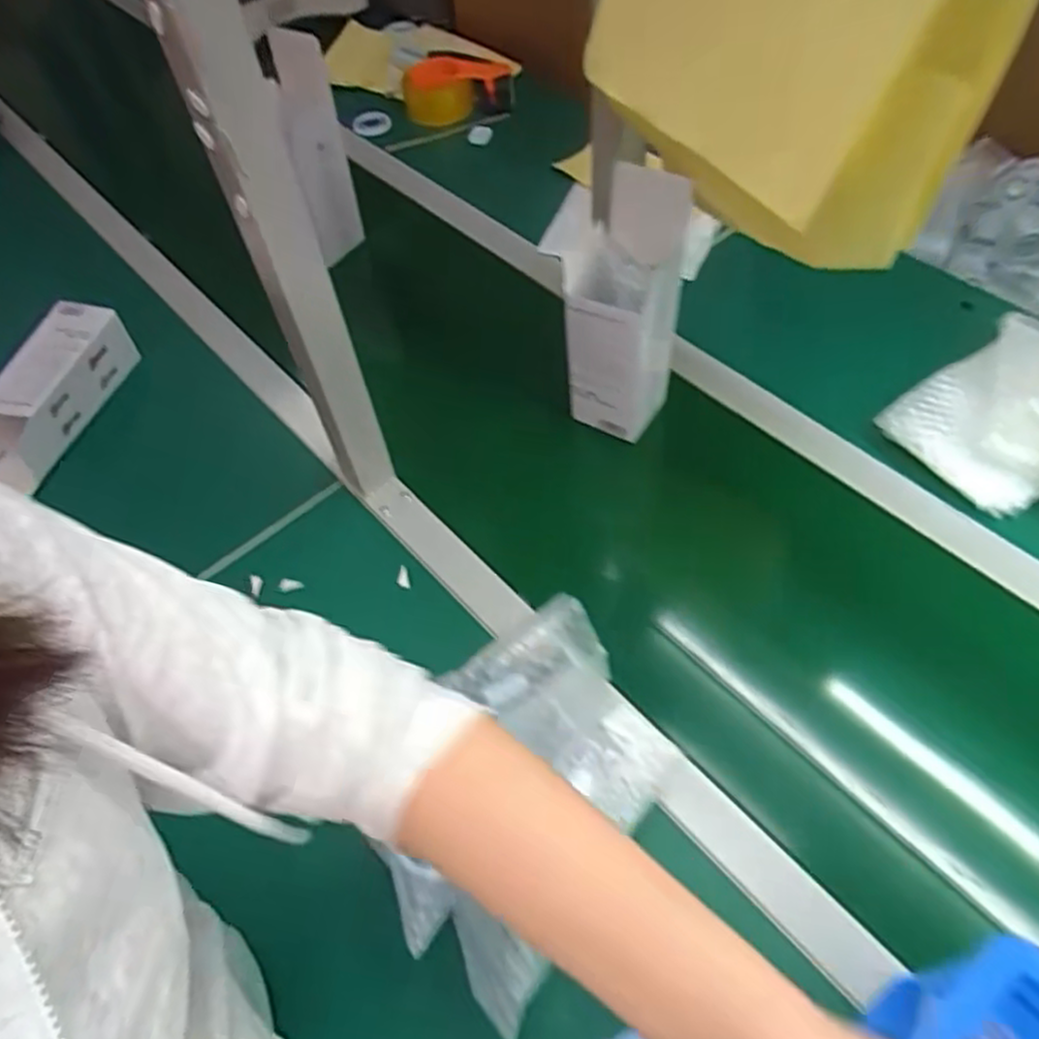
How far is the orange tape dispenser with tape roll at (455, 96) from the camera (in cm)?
113.4
